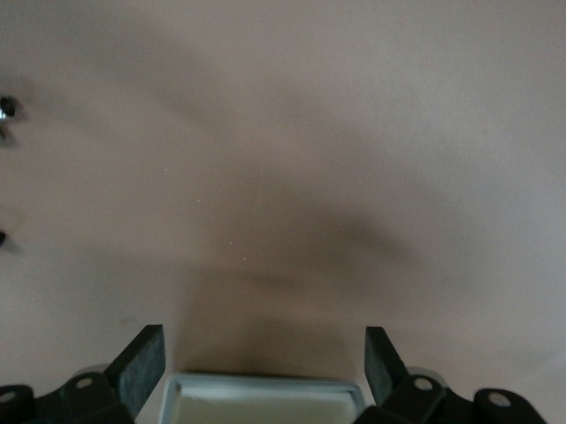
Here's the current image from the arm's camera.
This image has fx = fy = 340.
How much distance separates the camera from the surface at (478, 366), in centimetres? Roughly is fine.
52 cm

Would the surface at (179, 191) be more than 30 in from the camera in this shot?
no

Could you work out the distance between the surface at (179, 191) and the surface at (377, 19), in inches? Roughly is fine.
9 in

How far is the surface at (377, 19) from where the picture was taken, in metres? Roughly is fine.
0.26 m

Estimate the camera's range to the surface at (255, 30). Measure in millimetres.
261 mm

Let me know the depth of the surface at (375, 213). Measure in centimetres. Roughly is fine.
36 cm

